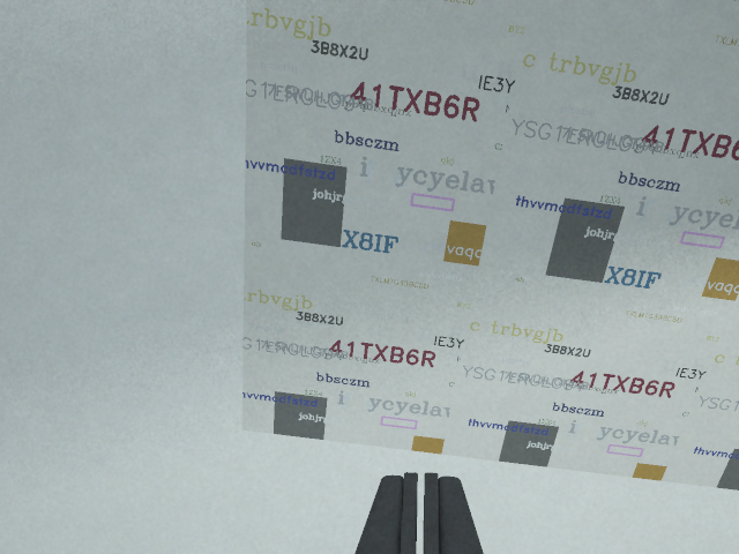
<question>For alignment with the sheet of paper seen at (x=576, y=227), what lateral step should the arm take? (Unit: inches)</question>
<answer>right 1.8</answer>
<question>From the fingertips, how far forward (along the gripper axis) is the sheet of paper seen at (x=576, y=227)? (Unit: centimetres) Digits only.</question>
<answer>10.4</answer>
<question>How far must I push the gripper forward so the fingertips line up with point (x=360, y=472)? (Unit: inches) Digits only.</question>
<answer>4.2</answer>
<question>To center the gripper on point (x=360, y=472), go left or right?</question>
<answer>left</answer>
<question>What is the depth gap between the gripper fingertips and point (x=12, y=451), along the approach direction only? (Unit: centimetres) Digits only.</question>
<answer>10.7</answer>
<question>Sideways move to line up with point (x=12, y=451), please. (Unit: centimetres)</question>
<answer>left 15.5</answer>
